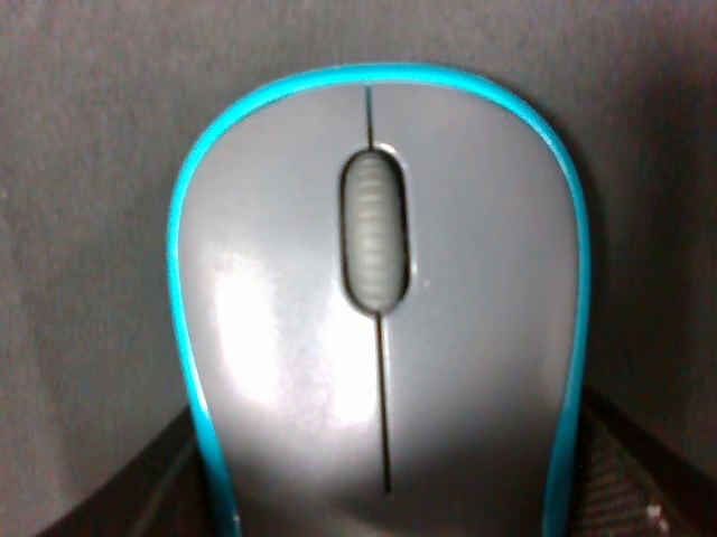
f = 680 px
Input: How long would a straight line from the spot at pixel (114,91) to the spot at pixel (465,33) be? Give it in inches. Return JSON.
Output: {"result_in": 2.2}
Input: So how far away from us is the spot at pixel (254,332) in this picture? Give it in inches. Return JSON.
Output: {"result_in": 3.5}
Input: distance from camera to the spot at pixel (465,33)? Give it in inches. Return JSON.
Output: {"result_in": 4.1}
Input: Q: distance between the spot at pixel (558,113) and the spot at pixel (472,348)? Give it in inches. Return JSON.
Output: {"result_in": 1.7}
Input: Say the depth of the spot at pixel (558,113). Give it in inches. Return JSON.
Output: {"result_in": 4.2}
